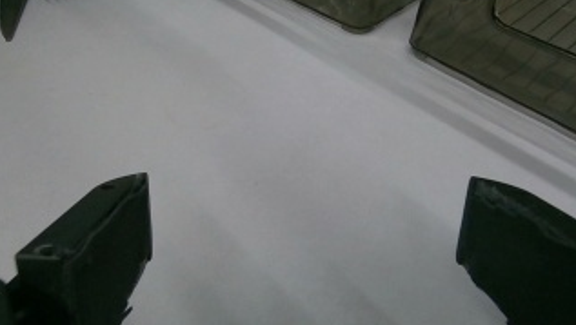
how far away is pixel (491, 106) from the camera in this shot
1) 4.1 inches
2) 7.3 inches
2
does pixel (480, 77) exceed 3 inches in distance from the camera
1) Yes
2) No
1
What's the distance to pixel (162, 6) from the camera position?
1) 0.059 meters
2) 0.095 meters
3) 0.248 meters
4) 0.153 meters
3
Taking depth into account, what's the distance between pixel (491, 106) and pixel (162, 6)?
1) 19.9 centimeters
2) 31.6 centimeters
1
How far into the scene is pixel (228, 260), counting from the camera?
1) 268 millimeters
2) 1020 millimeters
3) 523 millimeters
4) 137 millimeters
4
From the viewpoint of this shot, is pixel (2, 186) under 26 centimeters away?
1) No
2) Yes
2
